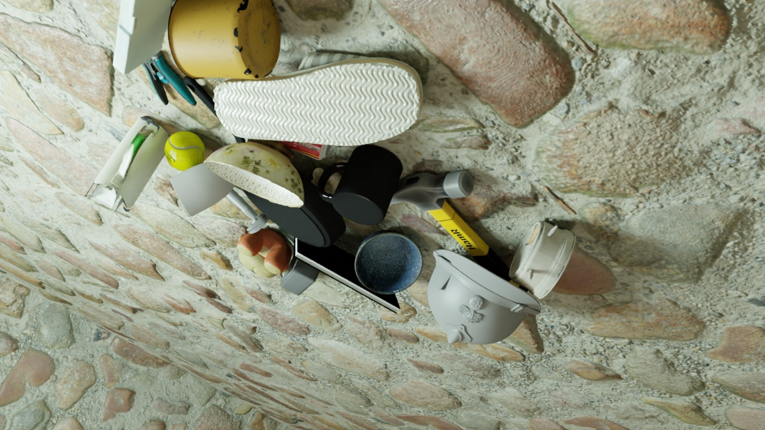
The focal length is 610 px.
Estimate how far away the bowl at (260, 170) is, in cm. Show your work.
Edges: (206, 159), (304, 202)
Physical size ≈ 14.7 cm
Size in the image = √((304 − 206)² + (202 − 159)²) = 107 px
Distance from the camera = focal length × physical size / size in the image = 610 × 14.7 / 107 = 83.8 cm
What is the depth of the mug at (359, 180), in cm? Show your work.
Edges: (378, 146), (344, 218)
Physical size ≈ 11.5 cm
Size in the image = √((378 − 344)² + (218 − 146)²) = 80 px
Distance from the camera = focal length × physical size / size in the image = 610 × 11.5 / 80 = 87.7 cm
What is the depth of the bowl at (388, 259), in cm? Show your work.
Edges: (354, 262), (422, 262)
Physical size ≈ 11.7 cm
Size in the image = 422 − 354 = 68 px
Distance from the camera = focal length × physical size / size in the image = 610 × 11.7 / 68 = 105.0 cm
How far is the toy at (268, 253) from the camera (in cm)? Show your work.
Edges: (238, 252), (292, 252)
Physical size ≈ 10.5 cm
Size in the image = 292 − 238 = 54 px
Distance from the camera = focal length × physical size / size in the image = 610 × 10.5 / 54 = 118.6 cm
